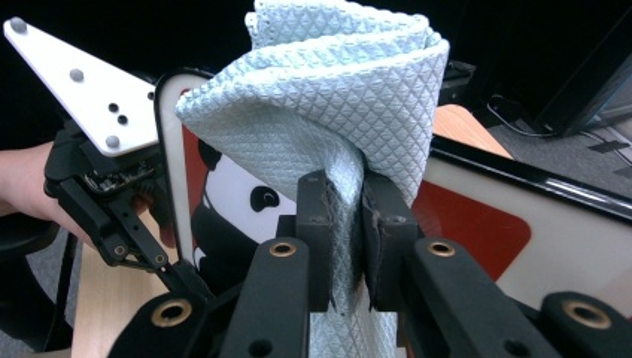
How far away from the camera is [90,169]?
0.19m

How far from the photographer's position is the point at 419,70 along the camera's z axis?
2.84 inches

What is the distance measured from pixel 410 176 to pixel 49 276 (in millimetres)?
1267

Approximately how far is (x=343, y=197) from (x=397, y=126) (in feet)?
0.08

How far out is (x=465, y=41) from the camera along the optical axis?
136.8cm

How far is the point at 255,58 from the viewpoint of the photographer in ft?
0.26

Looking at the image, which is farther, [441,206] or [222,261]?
[222,261]

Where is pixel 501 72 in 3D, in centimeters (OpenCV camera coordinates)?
(79.0, -45.1, 136.4)

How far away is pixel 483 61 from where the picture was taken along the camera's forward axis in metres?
1.34

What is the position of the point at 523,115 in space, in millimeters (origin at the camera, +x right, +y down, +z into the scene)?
(901, -272, 1388)

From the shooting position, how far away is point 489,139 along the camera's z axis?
50.9cm

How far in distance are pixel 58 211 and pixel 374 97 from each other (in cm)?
23.2

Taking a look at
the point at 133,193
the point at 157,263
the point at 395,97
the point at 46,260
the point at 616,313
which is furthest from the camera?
the point at 46,260

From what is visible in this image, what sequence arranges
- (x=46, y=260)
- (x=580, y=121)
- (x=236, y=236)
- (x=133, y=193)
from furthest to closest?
(x=580, y=121)
(x=46, y=260)
(x=133, y=193)
(x=236, y=236)

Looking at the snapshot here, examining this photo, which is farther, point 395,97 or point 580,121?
point 580,121

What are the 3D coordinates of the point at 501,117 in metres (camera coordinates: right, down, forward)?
(0.846, -0.280, 1.462)

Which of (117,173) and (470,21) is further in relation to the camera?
(470,21)

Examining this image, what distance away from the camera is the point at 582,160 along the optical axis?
1.31 m

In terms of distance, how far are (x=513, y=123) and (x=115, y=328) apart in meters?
1.61

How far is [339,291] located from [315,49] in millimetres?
60

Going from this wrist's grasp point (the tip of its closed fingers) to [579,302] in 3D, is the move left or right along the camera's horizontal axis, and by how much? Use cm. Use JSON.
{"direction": "right", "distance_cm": 3.7}

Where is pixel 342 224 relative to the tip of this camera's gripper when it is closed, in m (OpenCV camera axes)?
(-0.002, 0.005, -0.027)

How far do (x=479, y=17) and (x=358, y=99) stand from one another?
148.0 cm

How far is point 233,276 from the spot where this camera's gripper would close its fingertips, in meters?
0.10

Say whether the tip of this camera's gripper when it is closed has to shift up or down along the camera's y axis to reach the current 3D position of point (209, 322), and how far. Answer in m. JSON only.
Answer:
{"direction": "down", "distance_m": 0.019}

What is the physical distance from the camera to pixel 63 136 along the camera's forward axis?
0.19 meters

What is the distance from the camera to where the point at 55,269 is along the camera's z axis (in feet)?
3.28
